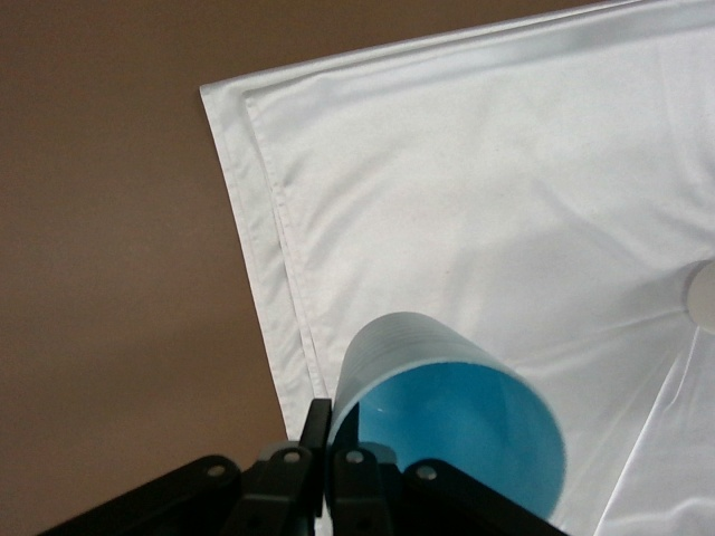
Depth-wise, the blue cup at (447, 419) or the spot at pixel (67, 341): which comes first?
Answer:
The blue cup at (447, 419)
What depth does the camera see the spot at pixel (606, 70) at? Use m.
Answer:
Around 0.457 metres
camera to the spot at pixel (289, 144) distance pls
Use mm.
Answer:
Around 449 millimetres
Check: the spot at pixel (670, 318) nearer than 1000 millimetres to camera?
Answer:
Yes
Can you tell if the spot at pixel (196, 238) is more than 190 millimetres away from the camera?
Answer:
Yes
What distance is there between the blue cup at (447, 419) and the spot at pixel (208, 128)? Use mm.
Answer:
Around 381 millimetres
